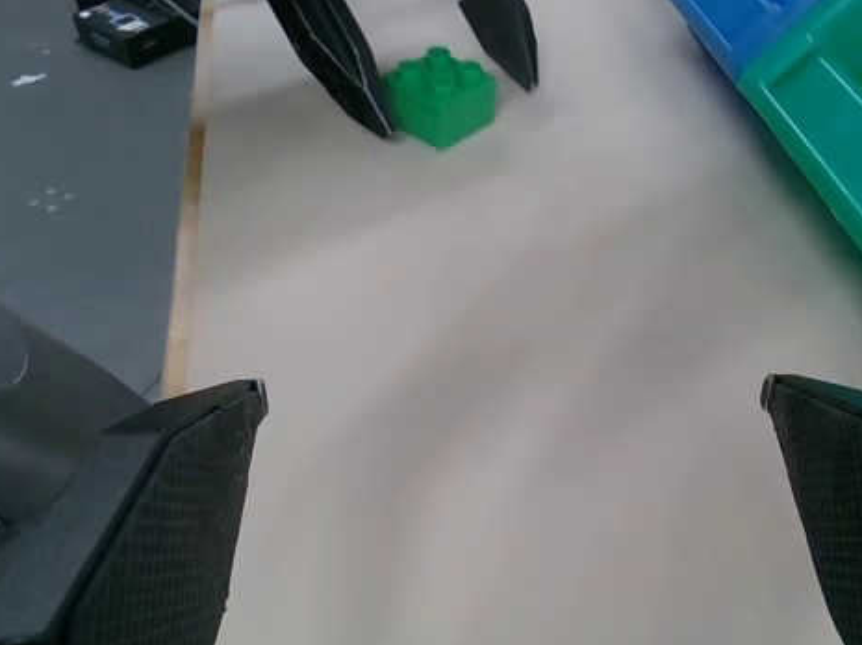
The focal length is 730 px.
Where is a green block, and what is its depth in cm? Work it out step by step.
Position in the image: (443, 99)
Endpoints: (396, 119), (487, 74)
Apparent size = √((487 - 396)² + (119 - 74)²) = 102 px
Real size ≈ 3.8 cm
Depth = focal length × real size / apparent size = 730 × 3.8 / 102 = 27.2 cm
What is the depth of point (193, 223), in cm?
23.6
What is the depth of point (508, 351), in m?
0.215
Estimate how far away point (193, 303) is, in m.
0.221
